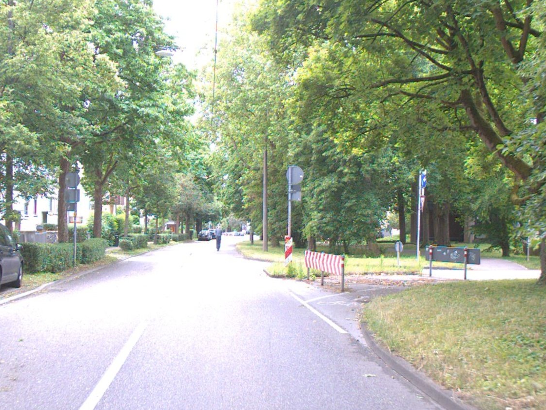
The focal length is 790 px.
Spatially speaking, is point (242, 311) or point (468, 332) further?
point (242, 311)

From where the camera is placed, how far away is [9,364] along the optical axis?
8.76m

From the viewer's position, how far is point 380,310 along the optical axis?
44.2 ft

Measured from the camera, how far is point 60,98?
21.7 metres

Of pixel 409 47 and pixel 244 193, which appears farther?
pixel 244 193

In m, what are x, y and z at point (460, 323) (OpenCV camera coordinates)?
(2.65, 1.60, 11.27)

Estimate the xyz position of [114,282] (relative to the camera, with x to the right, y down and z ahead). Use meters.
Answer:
(-4.77, 2.22, 23.38)

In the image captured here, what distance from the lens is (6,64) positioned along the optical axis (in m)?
21.1

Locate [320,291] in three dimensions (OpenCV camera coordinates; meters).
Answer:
(1.24, 2.18, 20.91)

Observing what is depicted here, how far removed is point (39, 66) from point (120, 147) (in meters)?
14.4

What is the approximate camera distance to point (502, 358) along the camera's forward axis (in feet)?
27.2

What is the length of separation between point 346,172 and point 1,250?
2590 centimetres

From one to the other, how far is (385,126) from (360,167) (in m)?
18.4

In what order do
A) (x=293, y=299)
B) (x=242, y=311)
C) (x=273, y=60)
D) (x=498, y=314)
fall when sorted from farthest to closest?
(x=273, y=60)
(x=293, y=299)
(x=242, y=311)
(x=498, y=314)

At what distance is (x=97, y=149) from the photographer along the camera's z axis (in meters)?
32.1

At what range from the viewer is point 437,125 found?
68.2ft

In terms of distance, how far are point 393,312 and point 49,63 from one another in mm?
12441

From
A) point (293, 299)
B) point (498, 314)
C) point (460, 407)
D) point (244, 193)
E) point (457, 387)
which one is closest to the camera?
point (460, 407)

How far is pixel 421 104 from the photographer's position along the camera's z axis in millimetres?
24408

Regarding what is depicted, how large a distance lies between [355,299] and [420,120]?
812 cm

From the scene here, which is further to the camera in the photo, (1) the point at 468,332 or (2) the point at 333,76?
(2) the point at 333,76

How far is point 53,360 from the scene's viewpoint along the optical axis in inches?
356

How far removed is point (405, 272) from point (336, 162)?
13924 millimetres
